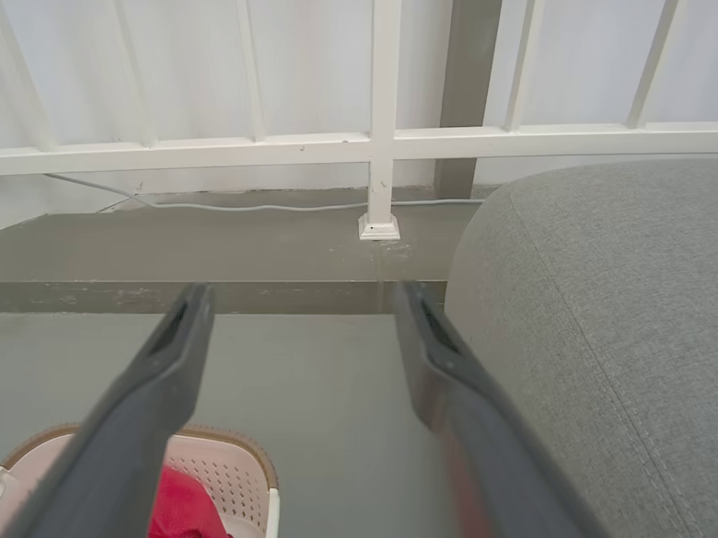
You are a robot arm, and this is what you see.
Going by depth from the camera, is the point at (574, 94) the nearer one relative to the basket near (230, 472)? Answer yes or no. no
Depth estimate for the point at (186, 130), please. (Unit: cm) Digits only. 95.3
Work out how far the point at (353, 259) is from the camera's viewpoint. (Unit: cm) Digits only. 78.5
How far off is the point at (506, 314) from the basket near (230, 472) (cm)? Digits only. 29.8
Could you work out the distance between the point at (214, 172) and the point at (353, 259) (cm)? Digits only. 44.6
